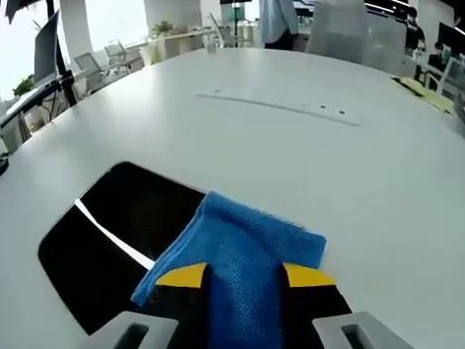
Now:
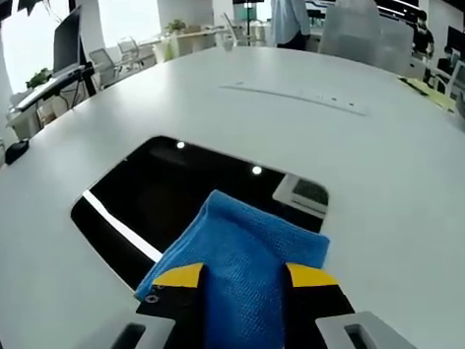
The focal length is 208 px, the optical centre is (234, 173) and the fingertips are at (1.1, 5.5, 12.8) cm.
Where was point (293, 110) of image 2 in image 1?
[277, 123]
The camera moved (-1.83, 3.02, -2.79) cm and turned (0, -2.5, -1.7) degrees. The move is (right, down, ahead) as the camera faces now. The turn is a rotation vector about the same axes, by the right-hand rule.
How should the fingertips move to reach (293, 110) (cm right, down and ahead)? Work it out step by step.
In image 1: (277, 123)
Lens distortion: too large to triangulate
Depth by eye ≈ 31.2 cm
Right of the camera ≈ 9.4 cm
Down from the camera ≈ -9.9 cm
Offset = (right, down, depth) − fingertips = (9.4, -9.9, 31.2) − (1.1, 5.5, 12.8) = (8.3, -15.4, 18.4) cm
Would closing now pinch that exact spot? no
